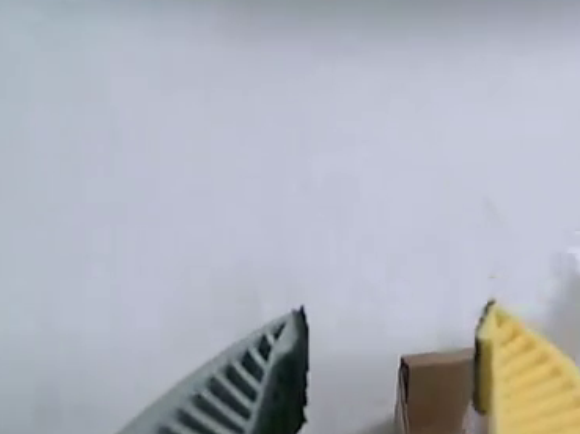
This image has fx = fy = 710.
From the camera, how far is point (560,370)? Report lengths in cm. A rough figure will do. 10 cm
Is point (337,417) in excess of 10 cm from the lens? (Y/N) Y
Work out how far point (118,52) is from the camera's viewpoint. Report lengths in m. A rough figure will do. 0.39 m
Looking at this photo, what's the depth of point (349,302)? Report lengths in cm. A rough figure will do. 29 cm
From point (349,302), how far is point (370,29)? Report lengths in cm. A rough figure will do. 17 cm
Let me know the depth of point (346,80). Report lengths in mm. 370 mm
